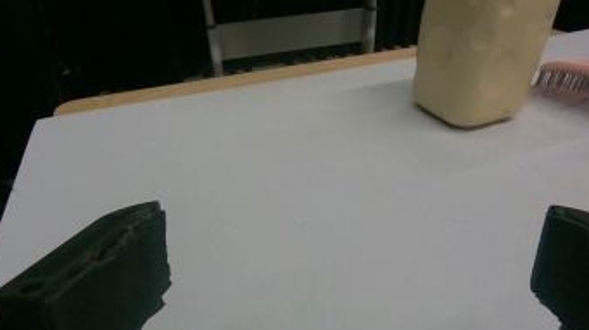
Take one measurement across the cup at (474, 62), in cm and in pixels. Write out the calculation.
Actual size ≈ 9.9 cm
Edges: (417, 62), (539, 62)
Apparent size = 539 − 417 = 122 px
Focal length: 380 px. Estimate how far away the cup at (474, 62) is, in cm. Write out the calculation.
Distance = focal length × actual size ÷ apparent size = 380 × 9.9 ÷ 122 = 30.8 cm
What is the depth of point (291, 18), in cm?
167.6
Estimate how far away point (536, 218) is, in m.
0.24
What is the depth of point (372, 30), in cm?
176.6
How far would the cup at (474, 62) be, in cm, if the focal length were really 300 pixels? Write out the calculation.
Distance = focal length × actual size ÷ apparent size = 300 × 9.9 ÷ 122 = 24.3 cm
